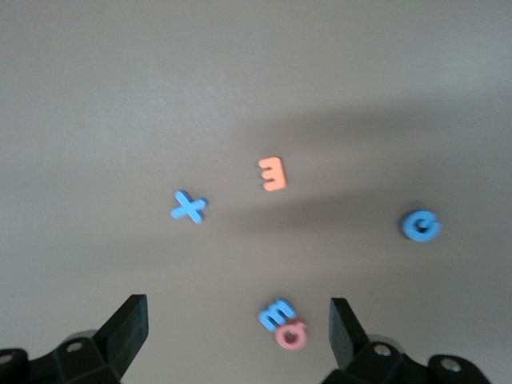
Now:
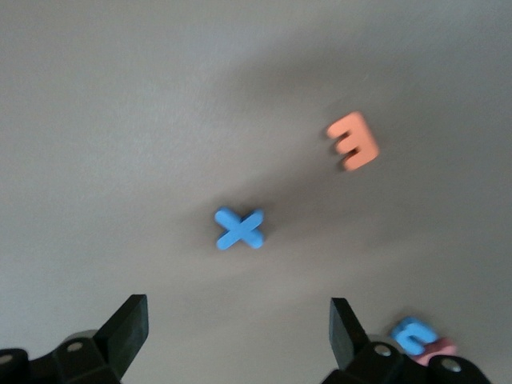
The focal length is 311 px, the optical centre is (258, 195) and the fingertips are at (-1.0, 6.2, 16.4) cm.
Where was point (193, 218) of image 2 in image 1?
[160, 191]
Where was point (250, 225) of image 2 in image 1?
[196, 207]
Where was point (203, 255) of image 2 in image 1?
[159, 218]
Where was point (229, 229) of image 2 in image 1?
[181, 205]
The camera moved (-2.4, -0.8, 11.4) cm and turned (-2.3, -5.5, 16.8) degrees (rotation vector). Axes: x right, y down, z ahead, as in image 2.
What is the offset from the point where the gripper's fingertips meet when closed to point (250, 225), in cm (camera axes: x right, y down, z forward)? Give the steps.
Match in image 1: (196, 207)
Lens distortion: small
With the camera's turn undone = (196, 207) rotated by (2.3, 5.5, -16.8) degrees = (230, 207)
Disparity in x = 230 - 250 = -20 px
Pixels from centre = 230 - 258 = -28 px
Depth = (focal length × move right - pixels from centre × move ahead) / disparity = (311 × (-2.4) - (-28) × 11.4) / (-20) = (-746.4 - (-319.2)) / (-20) = -427.2 / (-20) = 21.4 cm
Right of the camera = (x - centre x) × depth / focal length = (250 - 258) × 21.4 / 311 = -0.6 cm
Down from the camera = (y - centre y) × depth / focal length = (225 - 195) × 21.4 / 311 = 2.1 cm
From the fingertips = (right, down, depth) - fingertips = (-0.6, 2.1, 21.4) - (-1.0, 6.2, 16.4) = (0.4, -4.1, 5.0) cm
Between the fingers? no
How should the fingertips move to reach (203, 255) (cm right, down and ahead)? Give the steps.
Match in image 1: (159, 218)
Lens distortion: small
With the camera's turn undone = (159, 218) rotated by (2.3, 5.5, -16.8) degrees = (200, 228)
Disparity in y = 228 - 255 = -27 px
Pixels from centre = 228 - 195 = 33 px
Depth = (focal length × move down - pixels from centre × move ahead) / disparity = (311 × (-0.8) - 33 × 11.4) / (-27) = (-248.8 - 376.2) / (-27) = -625 / (-27) = 23.1 cm
Right of the camera = (x - centre x) × depth / focal length = (203 - 258) × 23.1 / 311 = -4.1 cm
Down from the camera = (y - centre y) × depth / focal length = (255 - 195) × 23.1 / 311 = 4.5 cm
From the fingertips = (right, down, depth) - fingertips = (-4.1, 4.5, 23.1) - (-1.0, 6.2, 16.4) = (-3.1, -1.7, 6.7) cm
Between the fingers? no
